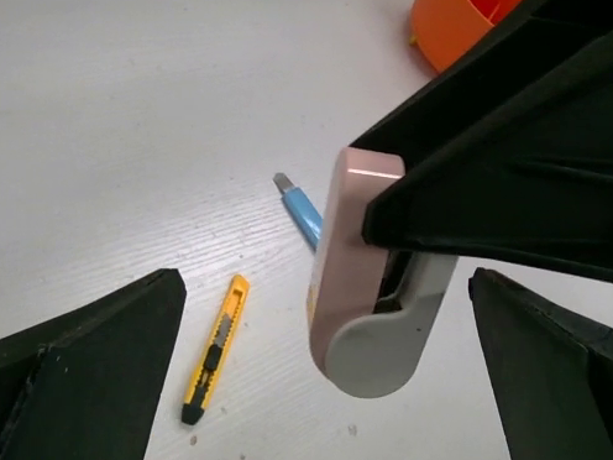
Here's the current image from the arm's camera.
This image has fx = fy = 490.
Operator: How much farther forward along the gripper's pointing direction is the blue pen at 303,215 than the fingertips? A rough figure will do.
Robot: 17 centimetres
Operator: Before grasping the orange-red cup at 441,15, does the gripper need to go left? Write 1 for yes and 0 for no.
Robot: 0
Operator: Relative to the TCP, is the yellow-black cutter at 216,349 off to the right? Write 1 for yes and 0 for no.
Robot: 0
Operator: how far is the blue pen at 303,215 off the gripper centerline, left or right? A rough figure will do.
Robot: Left 3 centimetres
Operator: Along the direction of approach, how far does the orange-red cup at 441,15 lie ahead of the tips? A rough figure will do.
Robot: 37 centimetres
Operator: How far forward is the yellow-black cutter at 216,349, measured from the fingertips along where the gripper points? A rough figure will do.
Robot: 5 centimetres
